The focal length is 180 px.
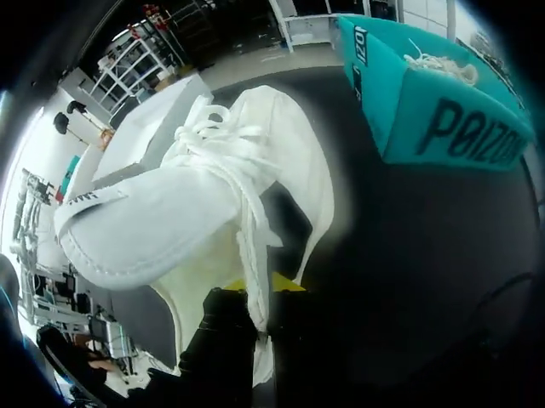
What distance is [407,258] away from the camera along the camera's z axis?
164mm

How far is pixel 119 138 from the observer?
43.8 centimetres

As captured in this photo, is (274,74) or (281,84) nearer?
(281,84)

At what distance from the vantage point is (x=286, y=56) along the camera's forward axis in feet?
6.210

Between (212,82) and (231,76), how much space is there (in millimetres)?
331

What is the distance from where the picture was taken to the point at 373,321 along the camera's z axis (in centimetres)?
15.2

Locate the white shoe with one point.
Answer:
[188, 217]

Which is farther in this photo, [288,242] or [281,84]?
[281,84]

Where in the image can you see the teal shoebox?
(442, 119)

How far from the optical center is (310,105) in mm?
300

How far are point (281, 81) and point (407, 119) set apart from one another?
1.088 ft

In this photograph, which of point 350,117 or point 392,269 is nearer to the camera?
point 392,269

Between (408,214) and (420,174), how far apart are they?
7.1cm

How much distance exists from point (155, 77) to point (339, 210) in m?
4.092

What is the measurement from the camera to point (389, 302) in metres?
0.154

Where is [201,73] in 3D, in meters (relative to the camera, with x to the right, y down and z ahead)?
(-1.236, -2.479, 2.551)

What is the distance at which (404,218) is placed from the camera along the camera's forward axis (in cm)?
18.3

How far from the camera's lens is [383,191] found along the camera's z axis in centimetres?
20.5

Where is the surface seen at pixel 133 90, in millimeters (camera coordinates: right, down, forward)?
(-2775, -2379, 2364)
